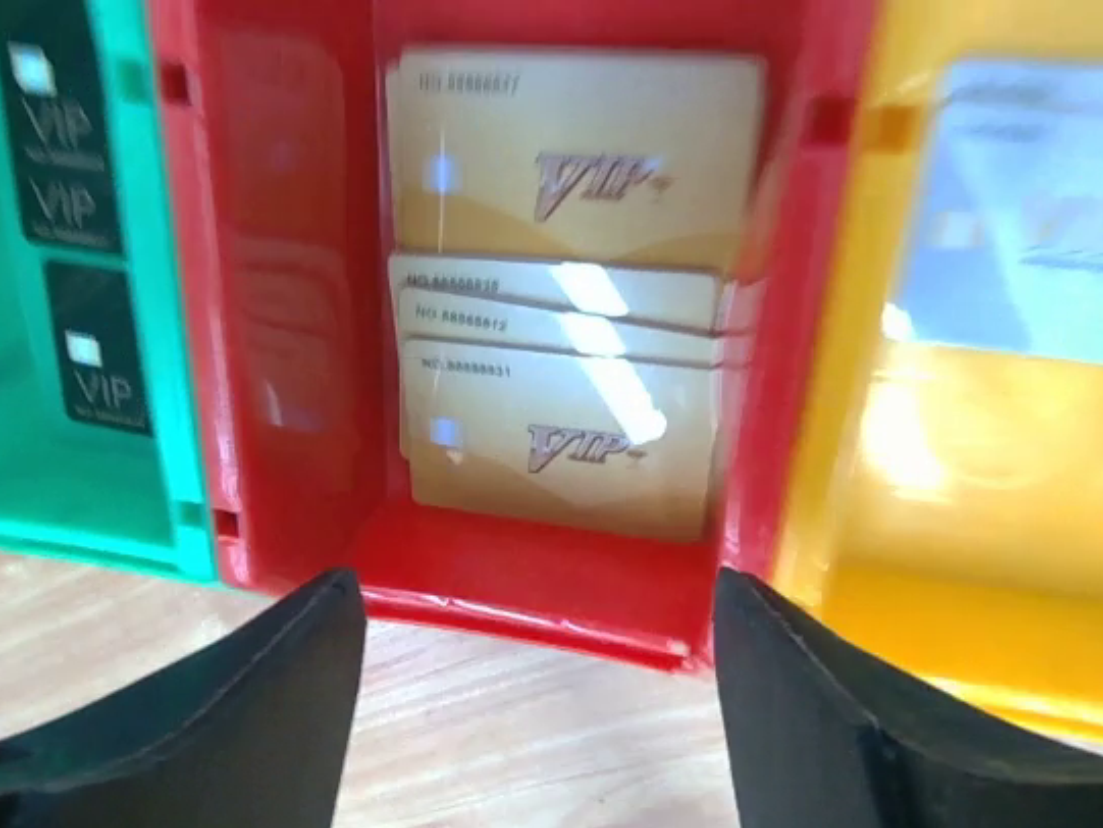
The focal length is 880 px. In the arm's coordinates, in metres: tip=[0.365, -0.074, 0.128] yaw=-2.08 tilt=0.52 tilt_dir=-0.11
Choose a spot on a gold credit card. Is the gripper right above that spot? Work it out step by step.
Gold credit card: pixel (559, 439)
Going straight down, the gripper lands at: (596, 412)
Error right in the picture: about -0.011 m
Error up in the picture: about -0.009 m
Picture right, in the arm's axes = (cos(yaw), sin(yaw)) = (cos(-2.08), sin(-2.08)) = (-0.487, -0.873)
Picture up, in the arm's axes = (-sin(yaw), cos(yaw)) = (0.873, -0.487)
Move = error right * picture right + error up * picture up = -0.011 * (-0.487, -0.873) + (-0.009) * (0.873, -0.487) = (-0.002, 0.014) m
Goal = tip + move = (0.365, -0.074) + (-0.002, 0.014) = (0.363, -0.060) m
Length of the move = sqrt((-0.002)^2 + 0.014^2) = 0.014 m
Lined up (within 0.02 m)? 0.014 < 0.02, so yes
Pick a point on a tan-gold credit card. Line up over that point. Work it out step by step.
Tan-gold credit card: pixel (571, 153)
Going straight down, the gripper lands at: (596, 412)
Error right in the picture: about -0.007 m
Error up in the picture: about 0.065 m
Picture right, in the arm's axes = (cos(yaw), sin(yaw)) = (cos(-2.08), sin(-2.08)) = (-0.487, -0.873)
Picture up, in the arm's axes = (-sin(yaw), cos(yaw)) = (0.873, -0.487)
Move = error right * picture right + error up * picture up = -0.007 * (-0.487, -0.873) + 0.065 * (0.873, -0.487) = (0.060, -0.026) m
Goal = tip + move = (0.365, -0.074) + (0.060, -0.026) = (0.425, -0.100) m
Length of the move = sqrt(0.060^2 + (-0.026)^2) = 0.065 m
Already lined up (within 0.02 m)? 0.065 >= 0.02, so no
